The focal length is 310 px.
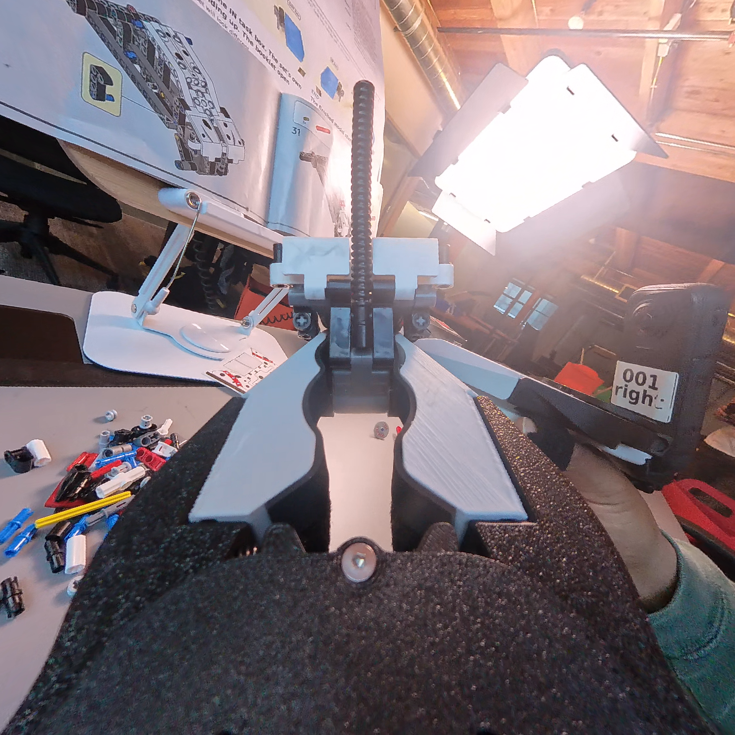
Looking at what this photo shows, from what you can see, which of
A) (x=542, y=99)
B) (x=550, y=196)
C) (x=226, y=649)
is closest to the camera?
(x=226, y=649)

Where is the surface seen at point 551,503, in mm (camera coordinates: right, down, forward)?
(39, 29, 66)

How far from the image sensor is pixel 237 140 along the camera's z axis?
0.26 meters

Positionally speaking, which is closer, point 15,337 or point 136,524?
point 136,524

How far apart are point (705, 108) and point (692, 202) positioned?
812 millimetres

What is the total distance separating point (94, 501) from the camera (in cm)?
17.9

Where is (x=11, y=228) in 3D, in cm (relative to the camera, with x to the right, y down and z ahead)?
(-154.7, -60.3, 134.0)

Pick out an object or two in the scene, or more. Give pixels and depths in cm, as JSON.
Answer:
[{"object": "lego model", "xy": [360, 318], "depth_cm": 10.9}, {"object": "grey table", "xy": [99, 405], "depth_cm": 23.7}]

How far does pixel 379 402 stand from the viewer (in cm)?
12.2

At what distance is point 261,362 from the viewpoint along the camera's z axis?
15.95 inches

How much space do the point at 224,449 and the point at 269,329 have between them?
49.0cm

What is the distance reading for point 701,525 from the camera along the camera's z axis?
80.7 centimetres

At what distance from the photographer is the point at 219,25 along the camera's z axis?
0.762 ft

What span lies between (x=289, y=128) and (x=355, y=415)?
13.04 inches

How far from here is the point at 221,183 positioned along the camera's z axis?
0.823 feet

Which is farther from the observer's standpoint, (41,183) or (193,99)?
(41,183)

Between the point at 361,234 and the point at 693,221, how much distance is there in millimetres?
4804

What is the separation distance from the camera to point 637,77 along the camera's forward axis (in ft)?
9.21
